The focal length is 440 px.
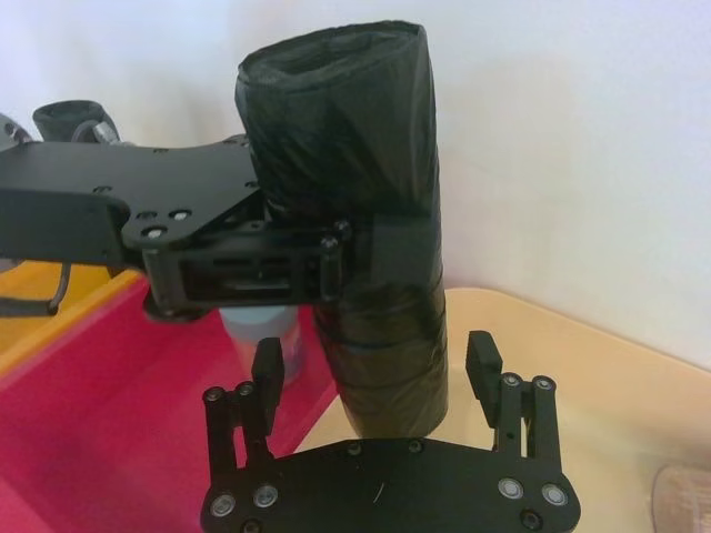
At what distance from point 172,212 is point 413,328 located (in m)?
0.08

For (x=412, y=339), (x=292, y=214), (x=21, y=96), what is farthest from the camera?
(x=21, y=96)

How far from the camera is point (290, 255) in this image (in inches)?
4.25

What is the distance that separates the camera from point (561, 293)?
27.5 cm

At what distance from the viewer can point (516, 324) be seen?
0.29 metres

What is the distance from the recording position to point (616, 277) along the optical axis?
246 millimetres

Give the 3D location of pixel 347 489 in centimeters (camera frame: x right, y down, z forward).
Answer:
(-0.2, 5.1, 10.0)

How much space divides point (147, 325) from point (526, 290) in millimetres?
272

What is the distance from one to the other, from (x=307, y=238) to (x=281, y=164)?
19mm

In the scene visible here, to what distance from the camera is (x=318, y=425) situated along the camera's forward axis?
8.82 inches

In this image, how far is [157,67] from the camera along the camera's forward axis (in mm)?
372

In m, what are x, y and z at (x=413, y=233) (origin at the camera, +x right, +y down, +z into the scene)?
(0.015, -0.009, 0.118)

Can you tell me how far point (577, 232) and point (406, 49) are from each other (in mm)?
187

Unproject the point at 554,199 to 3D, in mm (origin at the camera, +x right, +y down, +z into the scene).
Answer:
(109, -37, 239)

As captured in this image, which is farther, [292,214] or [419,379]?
[419,379]

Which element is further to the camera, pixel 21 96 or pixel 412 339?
pixel 21 96

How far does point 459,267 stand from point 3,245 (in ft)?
0.84

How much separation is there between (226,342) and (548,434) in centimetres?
28.0

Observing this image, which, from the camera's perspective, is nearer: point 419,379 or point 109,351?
point 419,379

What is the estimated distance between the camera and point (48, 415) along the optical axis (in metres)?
0.28

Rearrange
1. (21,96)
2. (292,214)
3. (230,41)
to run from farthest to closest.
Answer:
(21,96) > (230,41) > (292,214)

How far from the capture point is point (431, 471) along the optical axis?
101mm

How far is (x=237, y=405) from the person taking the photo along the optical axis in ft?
0.46
